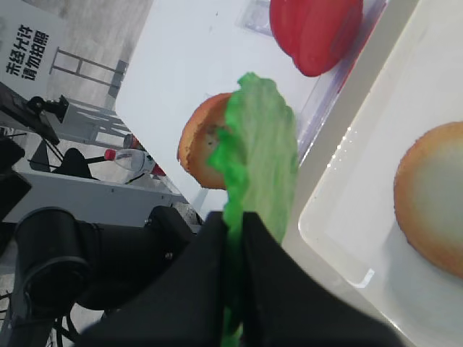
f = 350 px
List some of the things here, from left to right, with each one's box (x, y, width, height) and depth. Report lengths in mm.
- white sign: [0, 0, 66, 99], 1113 mm
- plastic bottle: [104, 149, 62, 27], 923 mm
- red plastic object: [104, 149, 12, 12], 938 mm
- round bread bun: [177, 93, 55, 96], 293 mm
- clear plastic container: [237, 0, 151, 160], 327 mm
- red plastic object: [270, 0, 93, 77], 270 mm
- white plastic tray: [299, 1, 164, 346], 284 mm
- round bread bun: [394, 122, 69, 156], 229 mm

